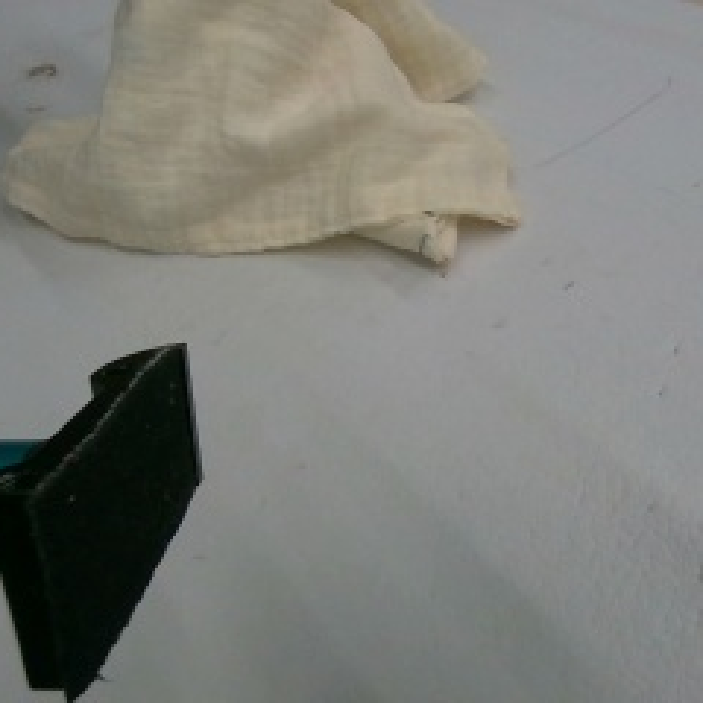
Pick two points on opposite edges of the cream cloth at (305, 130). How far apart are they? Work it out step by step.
Actual span ≈ 20.1 cm
Edge pixels: (30, 130), (487, 130)
Span in pixels = 487 - 30 = 457 px
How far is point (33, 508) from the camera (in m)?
0.06
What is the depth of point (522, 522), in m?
0.16
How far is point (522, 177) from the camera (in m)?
0.27
